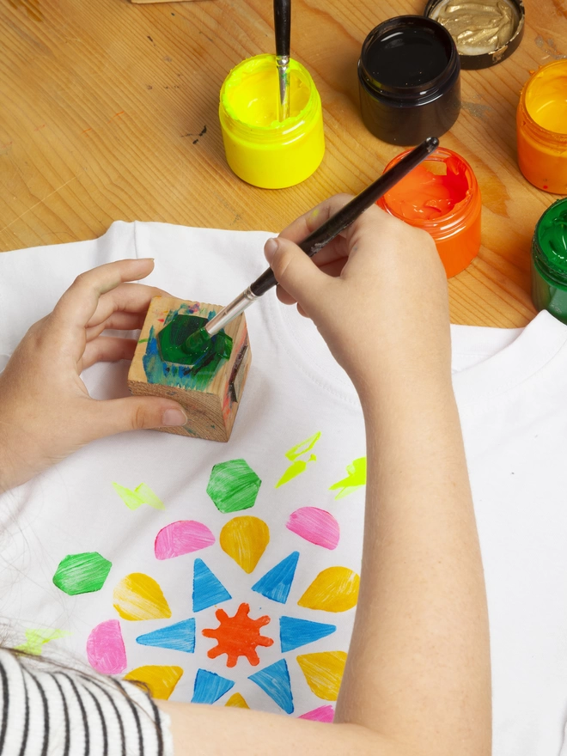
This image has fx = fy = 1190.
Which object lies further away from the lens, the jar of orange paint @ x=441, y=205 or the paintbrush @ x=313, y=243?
jar of orange paint
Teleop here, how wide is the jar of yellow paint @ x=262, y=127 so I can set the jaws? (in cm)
4.9
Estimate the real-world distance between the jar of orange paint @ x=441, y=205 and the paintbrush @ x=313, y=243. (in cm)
10.7
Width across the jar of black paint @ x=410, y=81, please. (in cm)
4.8
